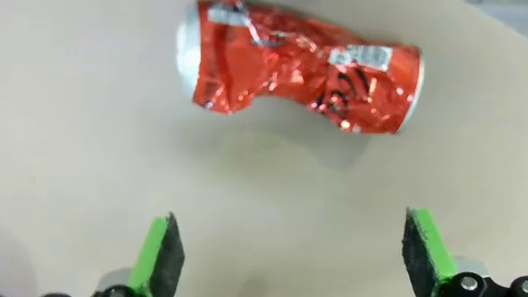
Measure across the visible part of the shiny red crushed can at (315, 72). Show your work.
True size: about 12.2 cm
Opposite edges: (176, 45), (419, 93)
Size in pixels = sqrt((419 - 176)^2 + (93 - 45)^2) = 248 px
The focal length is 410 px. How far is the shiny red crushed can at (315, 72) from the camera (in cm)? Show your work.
Distance = focal length * true size / size in pixels = 410 * 12.2 / 248 = 20.2 cm
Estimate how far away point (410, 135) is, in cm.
25.3
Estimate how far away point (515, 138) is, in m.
0.260
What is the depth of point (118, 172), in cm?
24.5
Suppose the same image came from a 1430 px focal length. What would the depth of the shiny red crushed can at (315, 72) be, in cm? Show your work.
Distance = focal length * true size / size in pixels = 1430 * 12.2 / 248 = 70.3 cm
